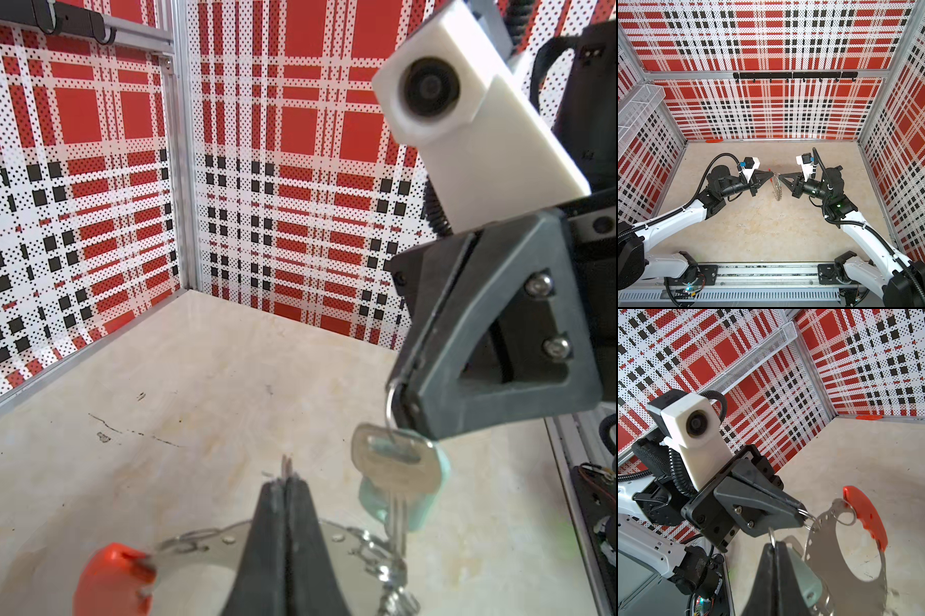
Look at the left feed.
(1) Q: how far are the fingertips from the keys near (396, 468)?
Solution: 34 mm
